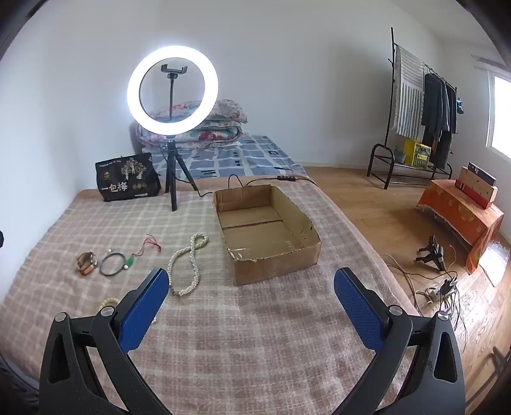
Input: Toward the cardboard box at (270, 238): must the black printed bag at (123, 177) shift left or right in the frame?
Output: right
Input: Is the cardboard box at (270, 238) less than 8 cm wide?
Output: no
